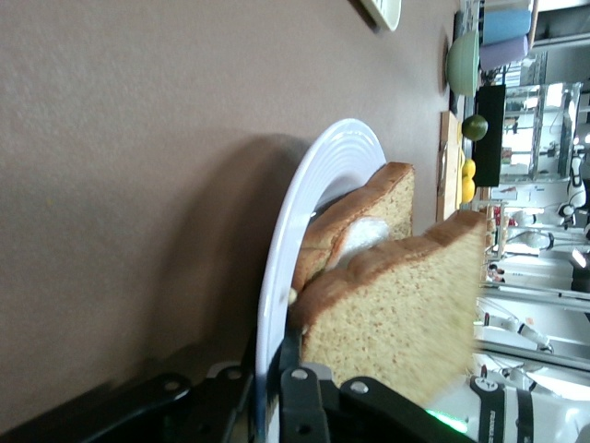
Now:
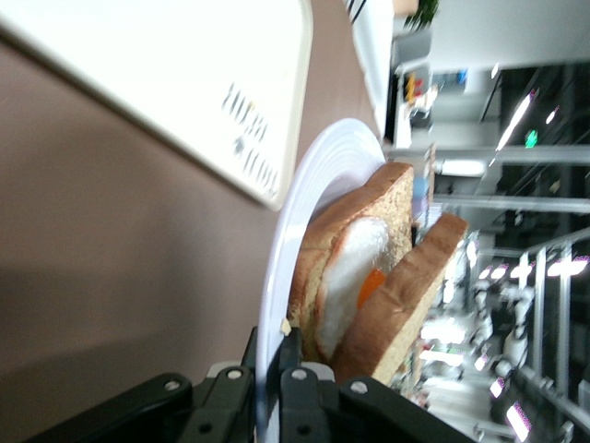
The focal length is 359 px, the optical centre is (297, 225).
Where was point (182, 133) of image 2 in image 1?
out of view
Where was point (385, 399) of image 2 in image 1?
on the gripper
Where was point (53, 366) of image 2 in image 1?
[234, 166]
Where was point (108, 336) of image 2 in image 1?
[269, 145]
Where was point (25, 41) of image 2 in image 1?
out of view
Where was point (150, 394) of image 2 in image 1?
on the gripper
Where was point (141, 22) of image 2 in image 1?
out of view
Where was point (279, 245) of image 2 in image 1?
moved
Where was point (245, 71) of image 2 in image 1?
out of view
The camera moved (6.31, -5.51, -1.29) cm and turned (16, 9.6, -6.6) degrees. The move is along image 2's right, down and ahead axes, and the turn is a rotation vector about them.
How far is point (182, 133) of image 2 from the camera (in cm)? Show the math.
Match in image 1: out of view, so can't triangulate
Depth by eye: about 25.0 cm
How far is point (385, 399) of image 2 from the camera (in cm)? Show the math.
Match in image 1: it moves with the camera, so can't triangulate
Depth by eye: about 10.6 cm
